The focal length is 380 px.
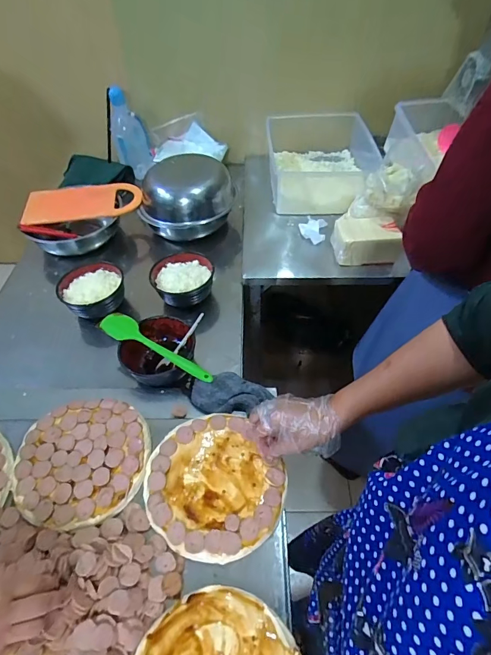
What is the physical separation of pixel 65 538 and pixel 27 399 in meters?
0.28

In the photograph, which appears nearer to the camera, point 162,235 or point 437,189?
point 437,189

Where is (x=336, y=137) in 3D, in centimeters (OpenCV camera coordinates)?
(28.9, -60.1, 120.2)

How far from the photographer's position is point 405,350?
0.47 m

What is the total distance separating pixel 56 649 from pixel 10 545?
0.14 meters

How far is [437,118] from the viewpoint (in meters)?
1.04

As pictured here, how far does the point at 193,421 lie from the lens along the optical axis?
1.955 ft

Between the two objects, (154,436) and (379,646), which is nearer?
(379,646)

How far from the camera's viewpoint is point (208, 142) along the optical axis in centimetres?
125.2

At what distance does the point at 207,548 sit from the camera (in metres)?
0.49

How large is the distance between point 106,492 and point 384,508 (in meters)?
0.40

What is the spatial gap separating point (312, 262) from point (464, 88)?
592 millimetres

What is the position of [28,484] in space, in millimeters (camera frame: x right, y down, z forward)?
(-313, 226, 548)

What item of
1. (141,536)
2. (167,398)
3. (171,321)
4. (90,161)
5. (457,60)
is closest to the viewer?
(141,536)

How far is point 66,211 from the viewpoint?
3.326ft

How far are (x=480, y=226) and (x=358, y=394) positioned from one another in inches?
10.93

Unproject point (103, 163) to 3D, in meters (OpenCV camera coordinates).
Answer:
(-0.478, -0.552, 1.276)

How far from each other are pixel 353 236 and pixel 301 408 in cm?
50.7

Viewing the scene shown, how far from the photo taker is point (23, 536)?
1.687ft

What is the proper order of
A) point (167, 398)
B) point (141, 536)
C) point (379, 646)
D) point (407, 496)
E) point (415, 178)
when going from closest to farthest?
point (379, 646)
point (407, 496)
point (141, 536)
point (167, 398)
point (415, 178)

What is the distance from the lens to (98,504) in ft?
1.73

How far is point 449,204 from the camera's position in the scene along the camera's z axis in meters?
0.52

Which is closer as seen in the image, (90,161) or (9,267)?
(90,161)
